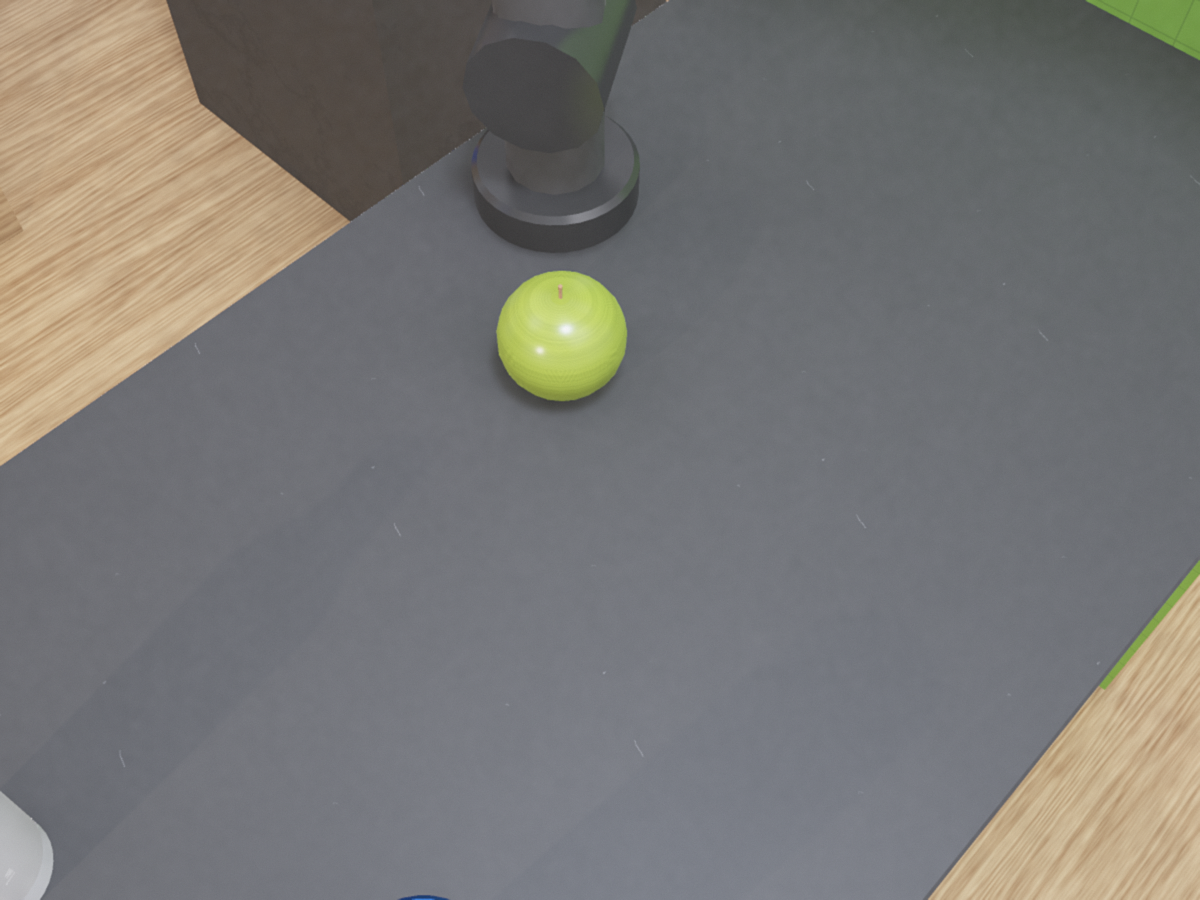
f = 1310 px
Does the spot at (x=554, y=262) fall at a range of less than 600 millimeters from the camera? no
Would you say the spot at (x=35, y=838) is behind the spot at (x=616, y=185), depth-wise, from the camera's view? no
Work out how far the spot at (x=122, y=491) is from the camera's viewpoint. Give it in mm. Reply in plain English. 788 millimeters, roughly.
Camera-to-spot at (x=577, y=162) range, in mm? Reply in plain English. Its depth is about 856 millimeters.
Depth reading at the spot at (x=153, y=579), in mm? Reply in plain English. Roughly 755 millimeters from the viewpoint.
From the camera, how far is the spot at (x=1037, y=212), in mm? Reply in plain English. 915 millimeters or so.
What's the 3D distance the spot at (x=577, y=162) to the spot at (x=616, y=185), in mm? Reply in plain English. About 37 millimeters apart.
